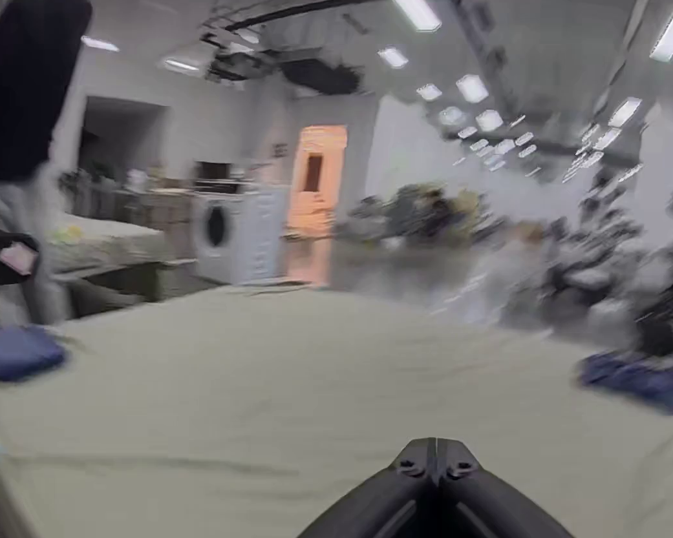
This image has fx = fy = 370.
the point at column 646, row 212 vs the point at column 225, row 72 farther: The point at column 225, row 72.
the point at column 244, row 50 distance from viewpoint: 6.89m.
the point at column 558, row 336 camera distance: 2.55m.
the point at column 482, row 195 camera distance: 7.51m.
